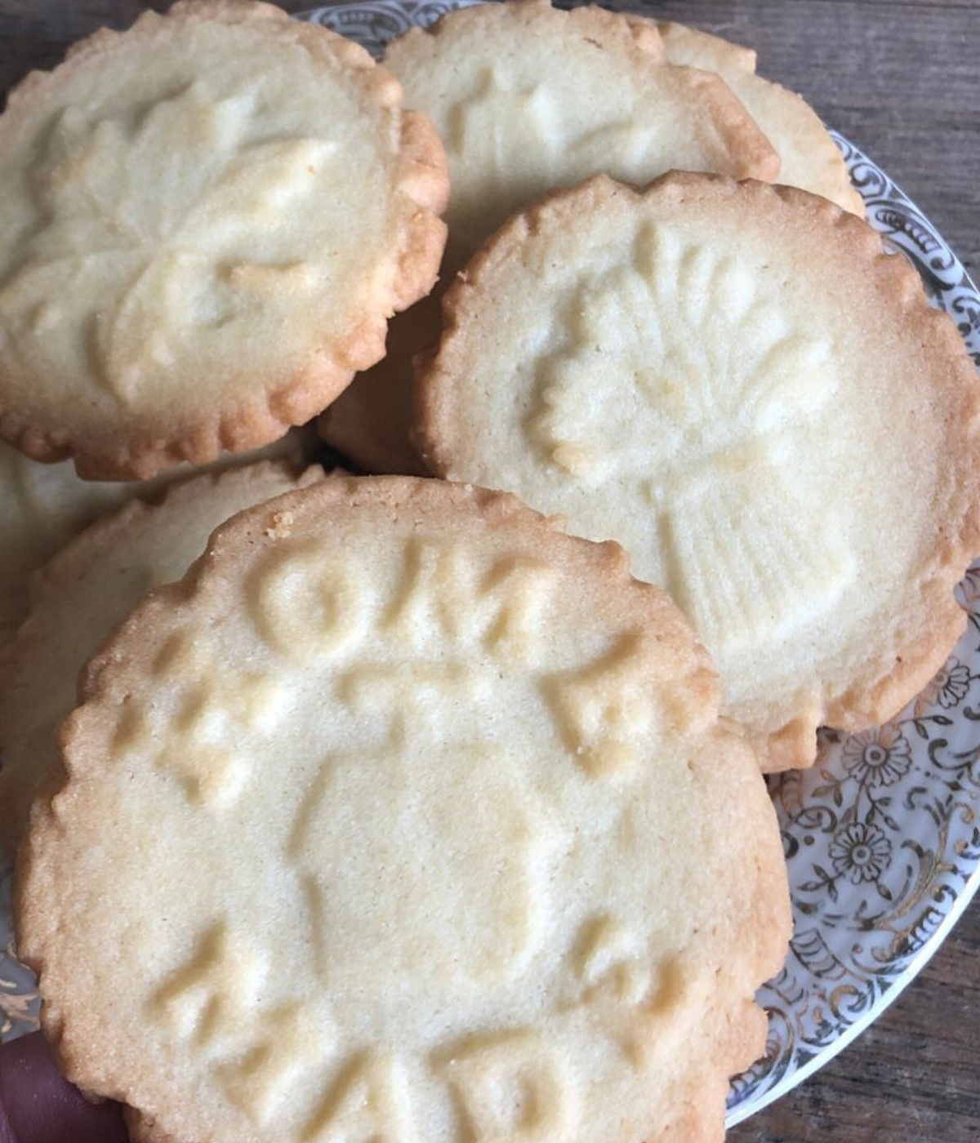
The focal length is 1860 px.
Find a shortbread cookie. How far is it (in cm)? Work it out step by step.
Pixel: (771, 116)
Opposite edges: (663, 22), (862, 207)
Span in the image = √((862 - 663)² + (207 - 22)²) = 272 px
True span ≈ 4.0 cm
Distance = focal length · true span / span in the image = 1860 · 4.0 / 272 = 27.4 cm
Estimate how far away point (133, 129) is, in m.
0.244
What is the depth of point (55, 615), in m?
0.250
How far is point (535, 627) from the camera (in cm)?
21.7
